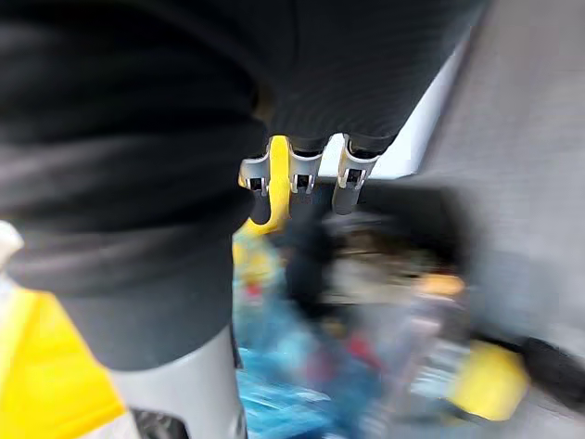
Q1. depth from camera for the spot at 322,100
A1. 7.4 cm

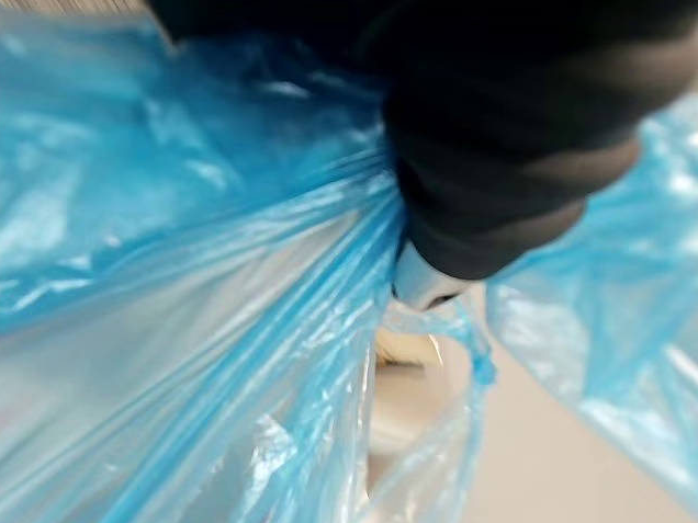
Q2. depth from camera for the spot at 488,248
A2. 8.9 cm

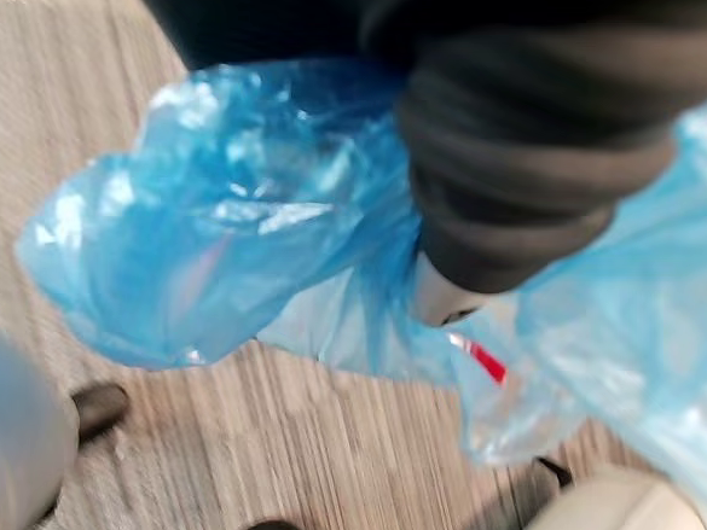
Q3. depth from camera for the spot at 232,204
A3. 9.1 cm

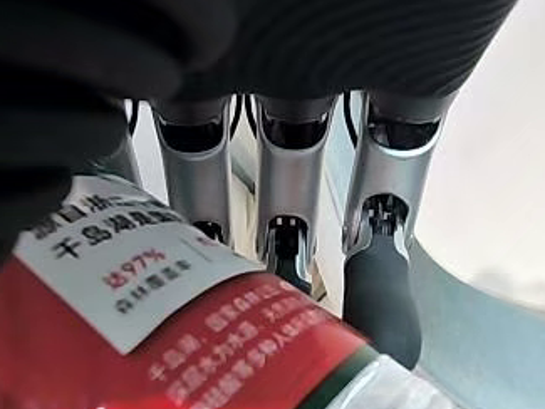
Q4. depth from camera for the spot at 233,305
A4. 6.9 cm

